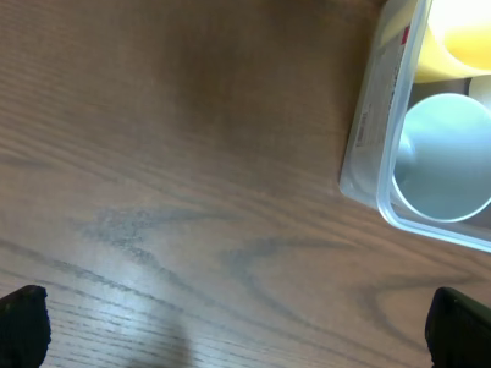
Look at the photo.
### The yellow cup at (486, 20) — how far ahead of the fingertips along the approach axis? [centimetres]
20.7 centimetres.

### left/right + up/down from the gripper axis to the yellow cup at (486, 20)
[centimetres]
16.9 centimetres to the right, then 4.6 centimetres up.

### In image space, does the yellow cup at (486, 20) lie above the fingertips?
Yes.

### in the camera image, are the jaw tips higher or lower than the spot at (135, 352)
Higher.

